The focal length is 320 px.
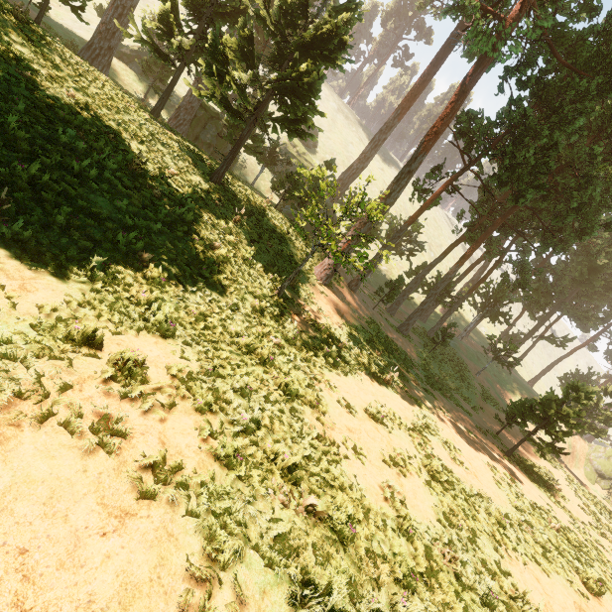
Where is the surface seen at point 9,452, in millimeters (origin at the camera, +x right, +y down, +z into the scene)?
(-3067, 1519, 3259)

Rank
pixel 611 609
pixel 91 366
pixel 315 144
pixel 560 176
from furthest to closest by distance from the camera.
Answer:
1. pixel 315 144
2. pixel 560 176
3. pixel 611 609
4. pixel 91 366

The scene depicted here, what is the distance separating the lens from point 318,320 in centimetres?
1437

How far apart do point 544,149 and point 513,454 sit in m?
20.0

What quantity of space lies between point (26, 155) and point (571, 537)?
20860mm

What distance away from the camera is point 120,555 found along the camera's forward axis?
3150mm

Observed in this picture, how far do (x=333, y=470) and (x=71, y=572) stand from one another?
4750 millimetres

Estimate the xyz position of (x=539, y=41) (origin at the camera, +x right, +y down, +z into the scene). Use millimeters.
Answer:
(13272, -15076, 18221)

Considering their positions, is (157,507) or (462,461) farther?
(462,461)

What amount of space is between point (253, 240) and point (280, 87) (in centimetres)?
656

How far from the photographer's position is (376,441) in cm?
883

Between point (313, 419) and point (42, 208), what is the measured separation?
794 cm

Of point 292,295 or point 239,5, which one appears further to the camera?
point 239,5

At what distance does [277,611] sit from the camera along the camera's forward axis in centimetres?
366

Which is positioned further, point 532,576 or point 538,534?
point 538,534

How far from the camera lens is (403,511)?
6824 millimetres

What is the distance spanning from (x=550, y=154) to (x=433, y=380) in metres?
17.0

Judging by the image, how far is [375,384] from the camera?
1330 centimetres

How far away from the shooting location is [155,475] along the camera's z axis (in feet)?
13.2

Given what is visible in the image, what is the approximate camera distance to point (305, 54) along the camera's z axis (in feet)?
44.4

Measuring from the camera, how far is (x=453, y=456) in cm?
1158

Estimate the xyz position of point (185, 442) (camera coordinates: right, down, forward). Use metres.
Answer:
(-1.83, 2.09, 4.82)

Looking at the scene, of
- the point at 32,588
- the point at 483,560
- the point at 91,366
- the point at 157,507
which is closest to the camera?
the point at 32,588
